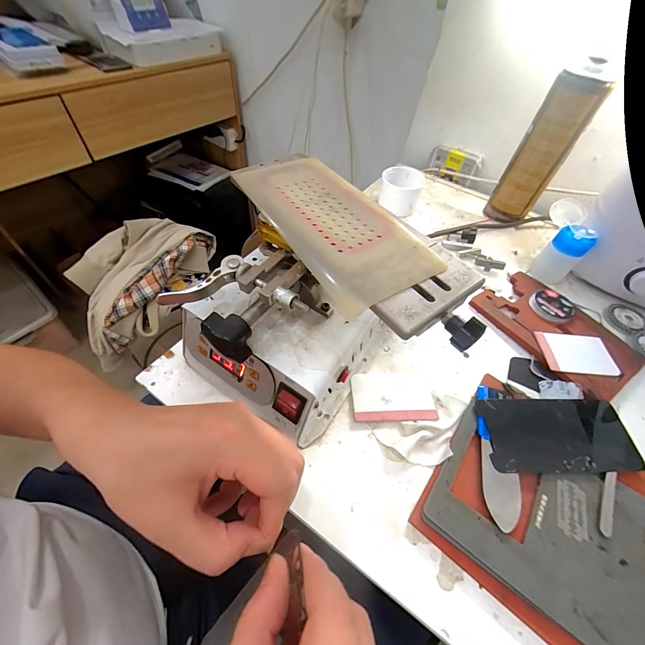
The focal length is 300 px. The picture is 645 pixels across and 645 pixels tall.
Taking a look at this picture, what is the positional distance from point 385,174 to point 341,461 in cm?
42.1

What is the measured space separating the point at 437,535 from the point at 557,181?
1.761 feet

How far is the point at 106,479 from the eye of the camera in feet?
0.515

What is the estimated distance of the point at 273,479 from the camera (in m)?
0.165

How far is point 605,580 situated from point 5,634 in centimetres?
40.7

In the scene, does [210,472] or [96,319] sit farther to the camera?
[96,319]

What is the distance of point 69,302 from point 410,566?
150.7 centimetres

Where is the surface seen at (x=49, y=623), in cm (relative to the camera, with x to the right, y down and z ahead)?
(-18.5, 20.5, 20.3)

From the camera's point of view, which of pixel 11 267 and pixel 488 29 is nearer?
pixel 488 29

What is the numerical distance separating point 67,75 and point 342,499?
992 mm

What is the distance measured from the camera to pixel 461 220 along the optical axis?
0.487 meters

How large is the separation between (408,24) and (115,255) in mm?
847

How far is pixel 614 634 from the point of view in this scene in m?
0.197

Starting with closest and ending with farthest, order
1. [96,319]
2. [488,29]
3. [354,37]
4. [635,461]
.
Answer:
[635,461] < [488,29] < [354,37] < [96,319]

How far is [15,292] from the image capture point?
1008 mm

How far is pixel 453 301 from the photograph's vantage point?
178 mm

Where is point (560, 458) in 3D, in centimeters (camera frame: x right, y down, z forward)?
(20.8, 11.9, 26.1)

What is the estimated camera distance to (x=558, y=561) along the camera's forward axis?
0.219 meters

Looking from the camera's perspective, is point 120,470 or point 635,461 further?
point 635,461

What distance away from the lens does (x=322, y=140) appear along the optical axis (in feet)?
3.028

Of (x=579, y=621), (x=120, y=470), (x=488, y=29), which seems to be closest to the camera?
(x=120, y=470)

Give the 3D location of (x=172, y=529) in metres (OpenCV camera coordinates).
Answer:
(-0.077, 0.107, 0.154)

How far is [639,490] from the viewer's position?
0.827 feet
